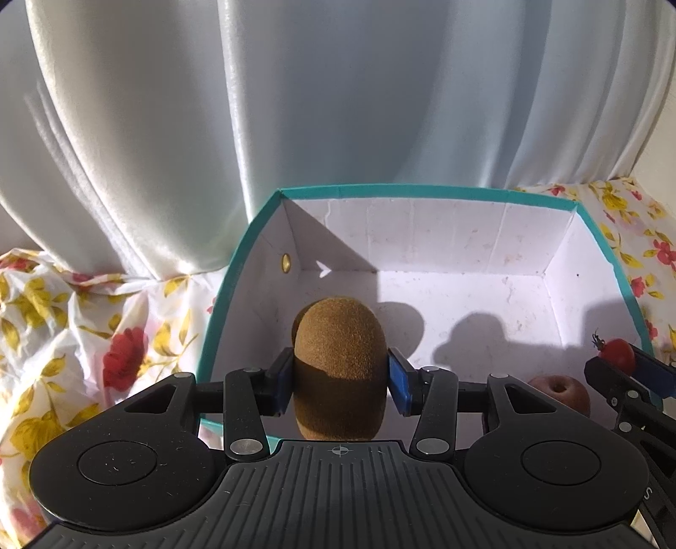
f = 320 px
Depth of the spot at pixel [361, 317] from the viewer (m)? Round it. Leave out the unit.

0.14

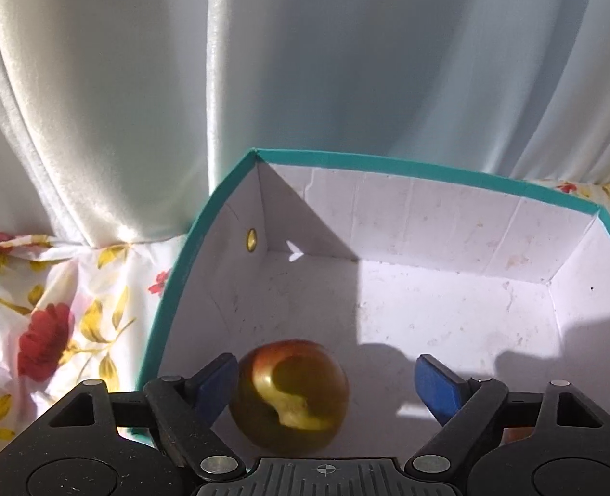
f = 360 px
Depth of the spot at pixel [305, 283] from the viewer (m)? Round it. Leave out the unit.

0.30

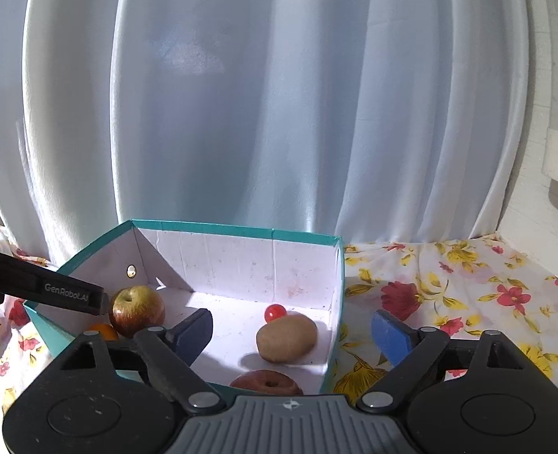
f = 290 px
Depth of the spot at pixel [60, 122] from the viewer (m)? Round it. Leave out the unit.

0.32

